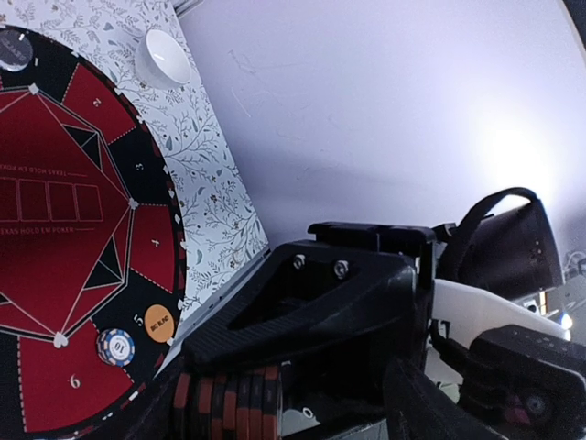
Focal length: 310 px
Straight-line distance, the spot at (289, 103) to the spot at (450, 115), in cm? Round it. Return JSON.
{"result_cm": 37}
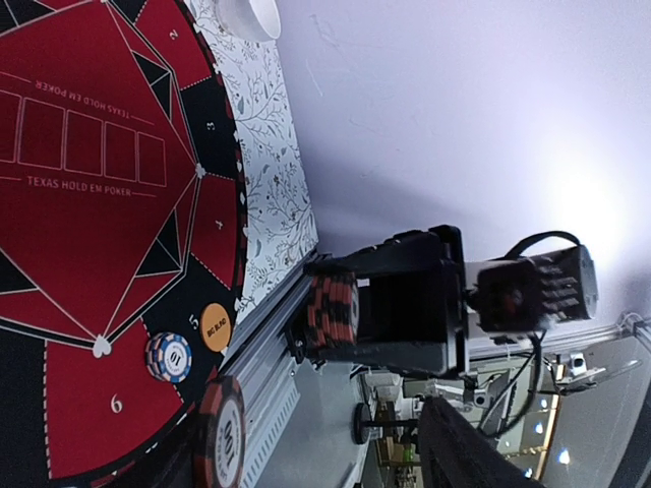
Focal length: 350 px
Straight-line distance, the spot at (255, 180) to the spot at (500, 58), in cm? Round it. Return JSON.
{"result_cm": 54}
